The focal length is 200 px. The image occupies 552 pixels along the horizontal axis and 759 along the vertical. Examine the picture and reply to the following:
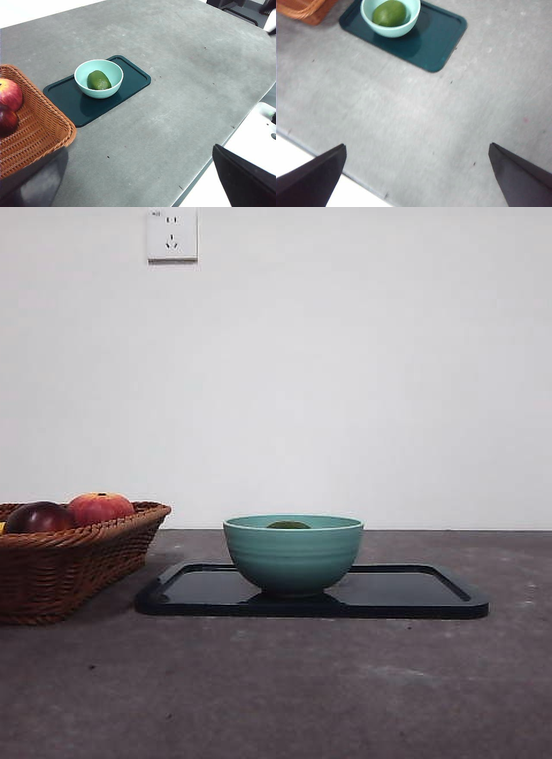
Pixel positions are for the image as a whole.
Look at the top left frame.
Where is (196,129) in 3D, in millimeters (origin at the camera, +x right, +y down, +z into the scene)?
(137, 64, 484)

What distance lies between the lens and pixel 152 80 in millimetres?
586

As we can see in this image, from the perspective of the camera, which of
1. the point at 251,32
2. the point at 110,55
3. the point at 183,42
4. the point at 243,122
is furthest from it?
the point at 251,32

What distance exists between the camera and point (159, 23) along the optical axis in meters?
0.823

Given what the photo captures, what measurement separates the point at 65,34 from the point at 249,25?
0.790m

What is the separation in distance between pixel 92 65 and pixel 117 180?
307 mm

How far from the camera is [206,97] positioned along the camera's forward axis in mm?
562

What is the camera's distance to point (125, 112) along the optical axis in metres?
0.498

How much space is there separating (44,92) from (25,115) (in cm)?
7.9

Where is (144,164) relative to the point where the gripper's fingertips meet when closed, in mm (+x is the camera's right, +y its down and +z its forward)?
(6, 98, 288)

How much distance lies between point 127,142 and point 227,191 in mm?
347

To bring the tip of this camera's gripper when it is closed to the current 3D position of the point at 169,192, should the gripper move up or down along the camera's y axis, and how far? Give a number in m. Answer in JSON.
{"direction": "down", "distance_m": 0.143}

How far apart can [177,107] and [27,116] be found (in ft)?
1.200

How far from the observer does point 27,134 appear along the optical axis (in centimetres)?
41.8

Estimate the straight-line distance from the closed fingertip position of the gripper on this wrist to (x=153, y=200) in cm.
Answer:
28.8

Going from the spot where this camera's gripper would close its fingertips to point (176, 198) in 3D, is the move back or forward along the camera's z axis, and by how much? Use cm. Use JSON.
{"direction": "forward", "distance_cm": 25.0}

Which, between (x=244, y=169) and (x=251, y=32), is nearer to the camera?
(x=244, y=169)

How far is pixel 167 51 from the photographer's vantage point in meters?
0.695

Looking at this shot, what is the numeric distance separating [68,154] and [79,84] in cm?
16.6

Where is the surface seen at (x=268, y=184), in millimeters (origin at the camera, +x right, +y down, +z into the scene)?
(50, 32, 77)

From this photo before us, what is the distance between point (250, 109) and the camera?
546mm

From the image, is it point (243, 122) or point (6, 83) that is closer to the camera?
point (6, 83)

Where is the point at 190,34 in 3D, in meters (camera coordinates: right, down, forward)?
(0.197, -0.278, 0.787)

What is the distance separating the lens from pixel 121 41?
707 mm

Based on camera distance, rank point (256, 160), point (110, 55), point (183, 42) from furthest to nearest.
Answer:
point (183, 42)
point (110, 55)
point (256, 160)

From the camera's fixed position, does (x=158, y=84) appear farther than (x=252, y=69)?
No

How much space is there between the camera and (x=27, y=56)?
0.603 metres
